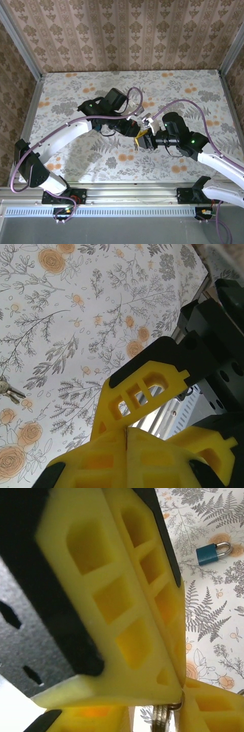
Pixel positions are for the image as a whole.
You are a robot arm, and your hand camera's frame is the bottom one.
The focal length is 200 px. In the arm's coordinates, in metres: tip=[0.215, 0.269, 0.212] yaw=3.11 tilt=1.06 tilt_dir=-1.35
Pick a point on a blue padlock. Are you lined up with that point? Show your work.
Blue padlock: pixel (213, 553)
Where the gripper would land if it went straight down: (153, 685)
Offset right in the image: about 0.041 m
Offset up in the image: about 0.249 m
Image right, in the arm's axes = (cos(yaw), sin(yaw)) = (cos(3.11), sin(3.11)) = (-1.000, 0.032)
Image up, in the arm's axes = (-sin(yaw), cos(yaw)) = (-0.032, -1.000)
Move = offset right * image right + offset up * image up = 0.041 * (-1.000, 0.032) + 0.249 * (-0.032, -1.000) = (-0.049, -0.248) m
Target = tip + move = (0.215, 0.269) + (-0.049, -0.248) = (0.166, 0.021) m
Distance to move = sqrt((-0.049)^2 + (-0.248)^2) = 0.253 m
Lined up (within 0.02 m)? 0.253 >= 0.02, so no
